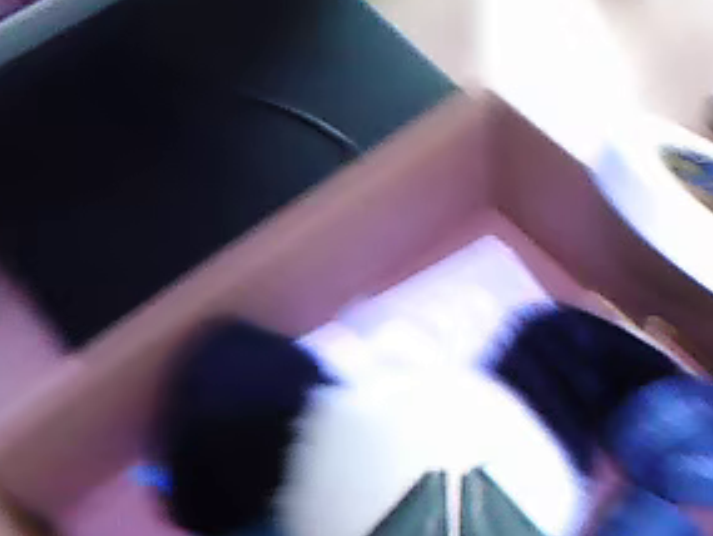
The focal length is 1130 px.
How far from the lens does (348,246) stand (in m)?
0.38

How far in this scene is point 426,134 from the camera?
365 millimetres

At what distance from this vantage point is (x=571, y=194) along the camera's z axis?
374mm

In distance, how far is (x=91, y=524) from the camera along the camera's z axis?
14.97 inches

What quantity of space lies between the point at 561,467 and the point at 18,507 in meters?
0.16

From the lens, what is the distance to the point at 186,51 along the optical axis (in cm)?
47.9

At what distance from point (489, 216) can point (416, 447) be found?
0.14 metres

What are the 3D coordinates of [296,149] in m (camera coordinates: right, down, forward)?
(-0.023, -0.047, 0.447)

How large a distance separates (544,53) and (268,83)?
0.12 m

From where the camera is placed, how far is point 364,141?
17.57 inches

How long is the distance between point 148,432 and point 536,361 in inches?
5.03

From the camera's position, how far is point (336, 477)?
12.29 inches

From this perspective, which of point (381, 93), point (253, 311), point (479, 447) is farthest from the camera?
point (381, 93)

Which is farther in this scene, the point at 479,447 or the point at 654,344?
the point at 654,344

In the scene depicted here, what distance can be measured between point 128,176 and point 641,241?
205mm

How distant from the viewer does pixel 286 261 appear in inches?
14.02

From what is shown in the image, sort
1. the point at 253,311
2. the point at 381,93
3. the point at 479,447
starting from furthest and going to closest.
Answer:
the point at 381,93
the point at 253,311
the point at 479,447

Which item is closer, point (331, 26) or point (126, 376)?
point (126, 376)

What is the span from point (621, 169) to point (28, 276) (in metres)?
0.22

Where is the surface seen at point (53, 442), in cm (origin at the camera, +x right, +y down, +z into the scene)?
(-8.9, 5.1, 34.0)

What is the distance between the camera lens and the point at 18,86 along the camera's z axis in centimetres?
33.6

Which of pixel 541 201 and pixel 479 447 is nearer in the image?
pixel 479 447

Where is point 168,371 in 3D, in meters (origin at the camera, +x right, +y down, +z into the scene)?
(-0.058, 0.032, 0.357)
